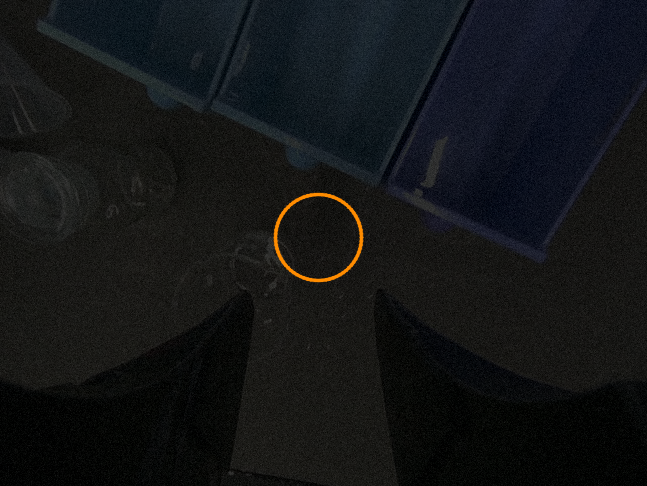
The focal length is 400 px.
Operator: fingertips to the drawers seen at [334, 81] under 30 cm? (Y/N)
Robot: Y
